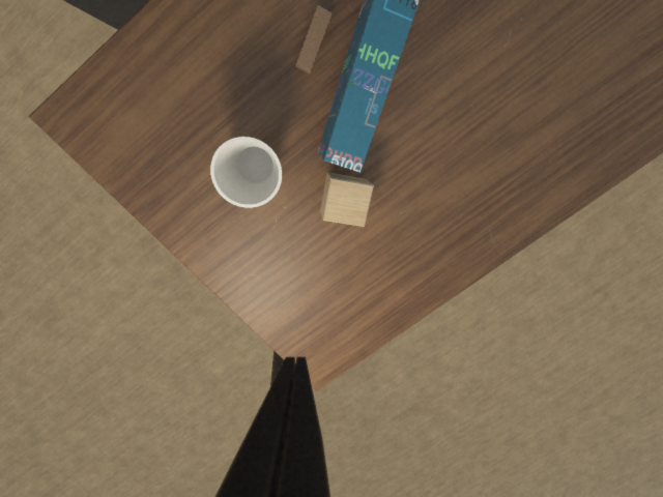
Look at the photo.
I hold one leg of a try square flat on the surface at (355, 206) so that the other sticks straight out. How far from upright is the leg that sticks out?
0 deg
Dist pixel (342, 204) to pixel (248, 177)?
123 millimetres
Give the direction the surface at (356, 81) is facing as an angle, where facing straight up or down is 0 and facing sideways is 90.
0 deg
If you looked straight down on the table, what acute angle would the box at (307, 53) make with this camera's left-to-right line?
66 deg
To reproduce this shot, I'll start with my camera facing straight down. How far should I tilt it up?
21 deg
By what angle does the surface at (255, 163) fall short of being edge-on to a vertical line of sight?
90 deg
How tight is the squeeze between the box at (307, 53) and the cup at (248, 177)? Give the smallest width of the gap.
92 millimetres
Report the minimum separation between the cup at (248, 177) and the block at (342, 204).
57 millimetres
